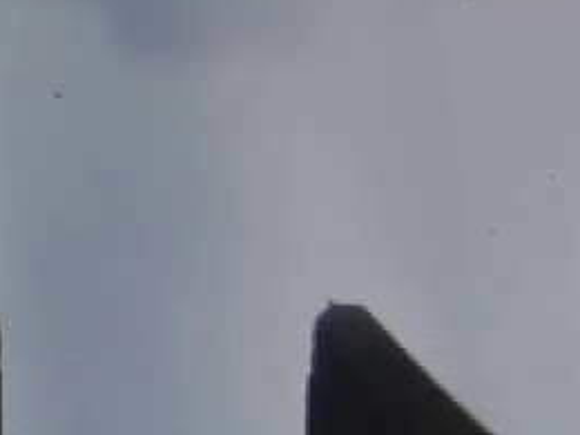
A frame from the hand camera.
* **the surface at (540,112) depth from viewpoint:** 32.0 centimetres.
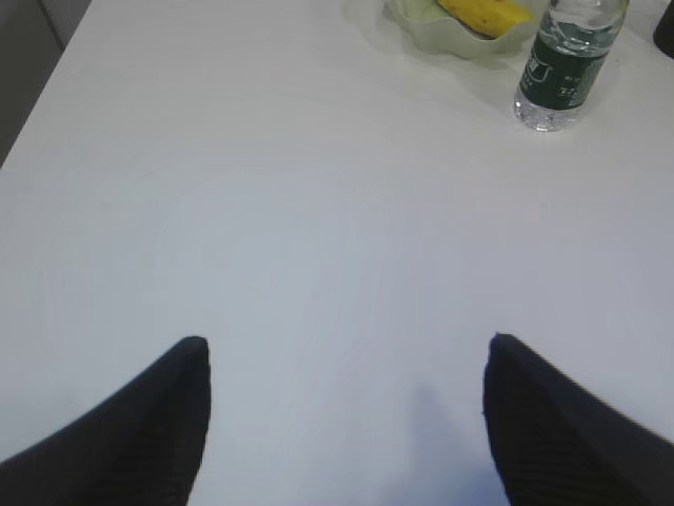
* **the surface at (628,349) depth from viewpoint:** 35.7 centimetres.
